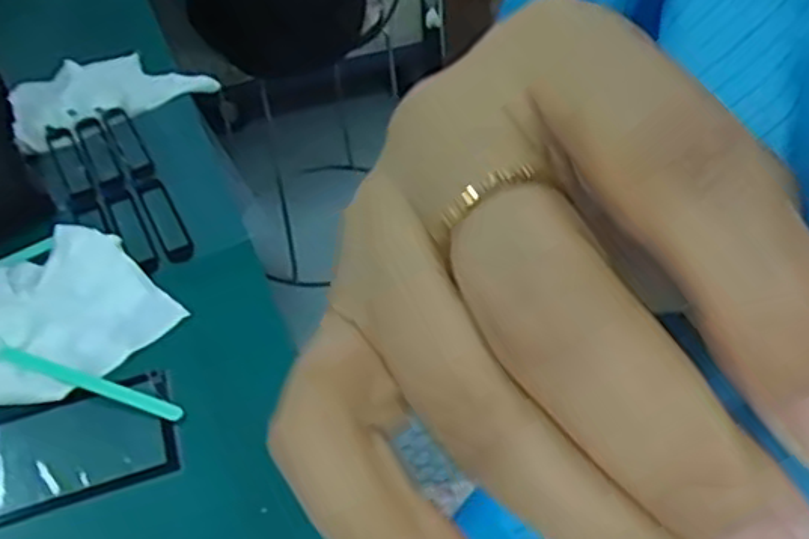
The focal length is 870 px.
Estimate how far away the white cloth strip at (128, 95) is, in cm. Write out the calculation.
Edge pixels: (20, 148), (215, 79)
Actual span ≈ 14.2 cm
Apparent span = √((215 - 20)² + (148 - 79)²) = 207 px
Distance from the camera = focal length · actual span / apparent span = 870 · 14.2 / 207 = 59.7 cm
